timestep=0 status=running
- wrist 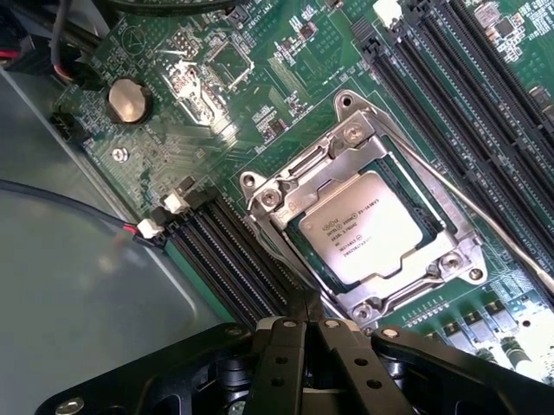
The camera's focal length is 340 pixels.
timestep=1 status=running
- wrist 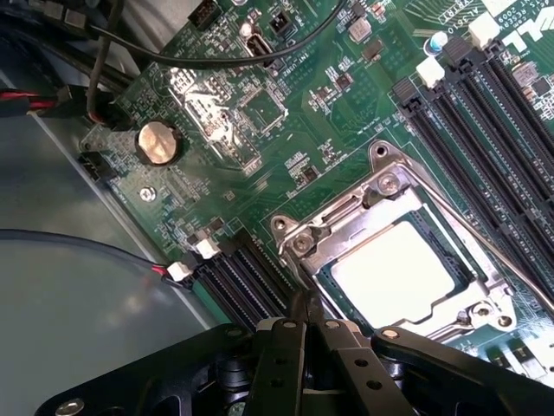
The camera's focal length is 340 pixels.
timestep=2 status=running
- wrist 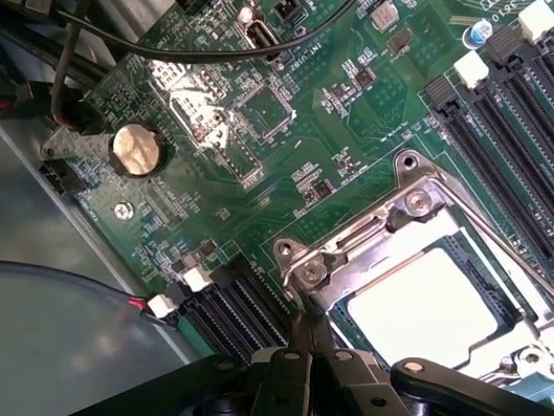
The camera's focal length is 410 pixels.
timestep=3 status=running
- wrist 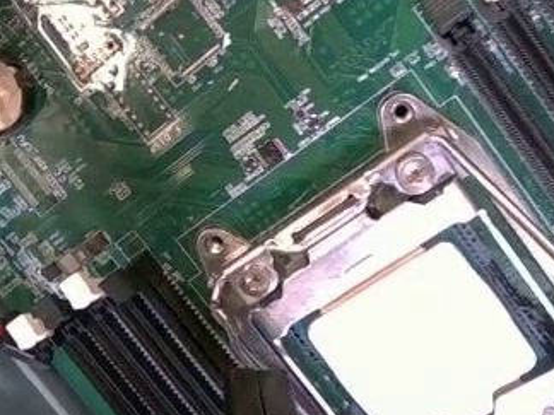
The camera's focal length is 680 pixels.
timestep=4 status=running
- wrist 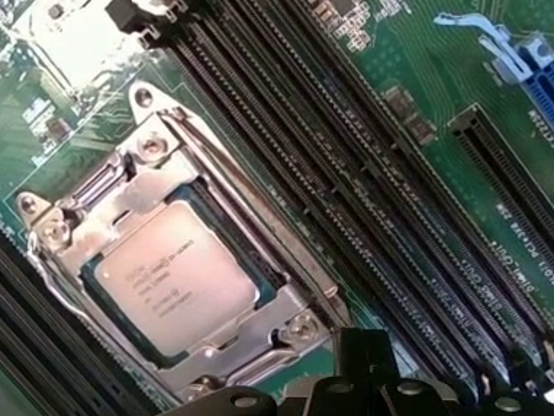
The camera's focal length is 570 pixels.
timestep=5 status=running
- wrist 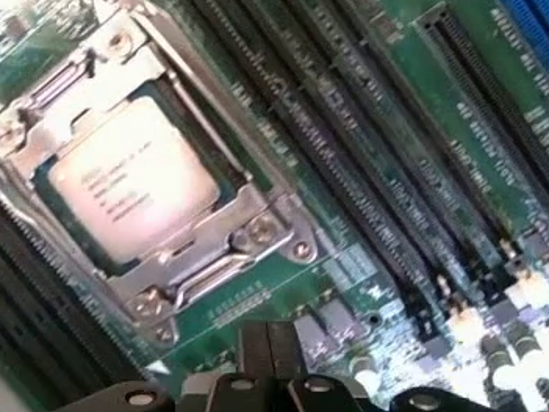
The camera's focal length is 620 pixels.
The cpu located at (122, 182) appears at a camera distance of 0.183 metres.
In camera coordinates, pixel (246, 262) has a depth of 0.191 metres.
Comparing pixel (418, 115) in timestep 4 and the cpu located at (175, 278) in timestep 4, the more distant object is the cpu located at (175, 278) in timestep 4.
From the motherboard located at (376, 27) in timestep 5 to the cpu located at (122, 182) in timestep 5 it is 0.086 metres.
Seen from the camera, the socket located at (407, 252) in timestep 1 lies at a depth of 0.147 metres.
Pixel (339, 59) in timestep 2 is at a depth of 0.144 metres.
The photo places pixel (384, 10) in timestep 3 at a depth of 0.155 metres.
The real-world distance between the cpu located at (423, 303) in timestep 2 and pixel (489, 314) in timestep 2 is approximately 0.023 metres.
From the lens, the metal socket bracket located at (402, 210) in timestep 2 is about 0.145 metres away.
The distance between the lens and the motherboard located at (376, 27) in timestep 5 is 0.170 metres.
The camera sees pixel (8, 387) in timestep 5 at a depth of 0.221 metres.
